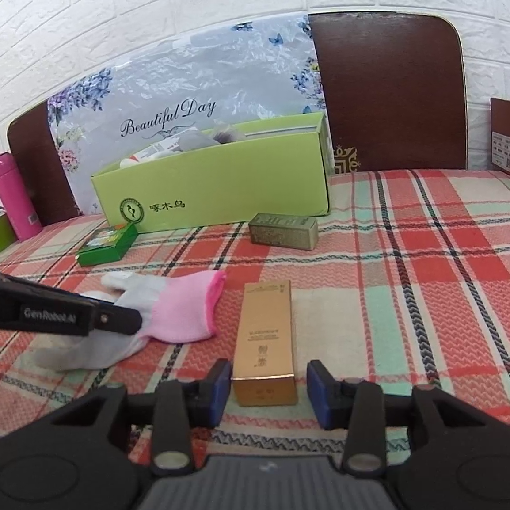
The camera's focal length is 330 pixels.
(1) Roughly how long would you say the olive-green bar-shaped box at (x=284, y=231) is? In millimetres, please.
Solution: 64
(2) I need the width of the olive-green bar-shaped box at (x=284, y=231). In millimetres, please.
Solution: 29
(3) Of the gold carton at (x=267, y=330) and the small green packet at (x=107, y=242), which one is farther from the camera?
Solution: small green packet
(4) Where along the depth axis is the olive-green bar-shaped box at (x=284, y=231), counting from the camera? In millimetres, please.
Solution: 288
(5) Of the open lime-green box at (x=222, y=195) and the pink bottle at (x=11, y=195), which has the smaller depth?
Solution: open lime-green box
